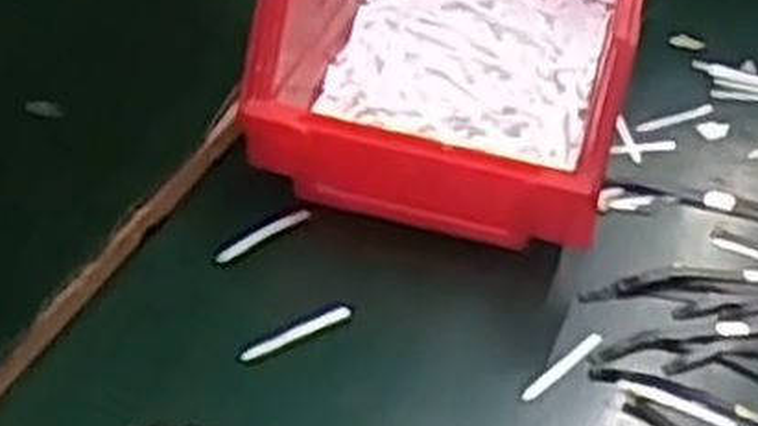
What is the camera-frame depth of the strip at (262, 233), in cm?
36.1
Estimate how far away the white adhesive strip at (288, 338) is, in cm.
33.3
